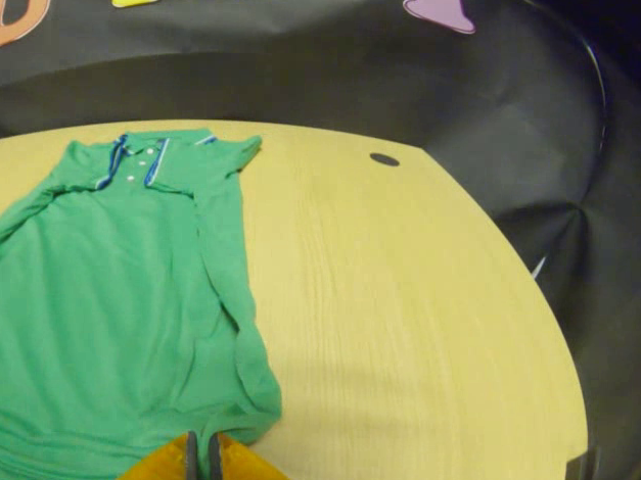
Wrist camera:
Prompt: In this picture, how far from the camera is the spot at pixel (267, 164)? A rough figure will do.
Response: 46 cm

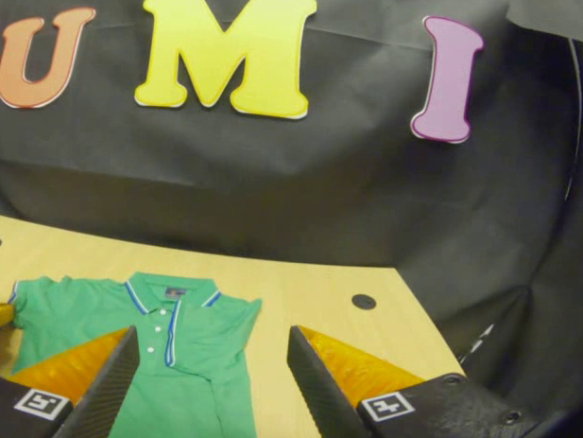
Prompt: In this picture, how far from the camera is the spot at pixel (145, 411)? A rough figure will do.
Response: 27 cm

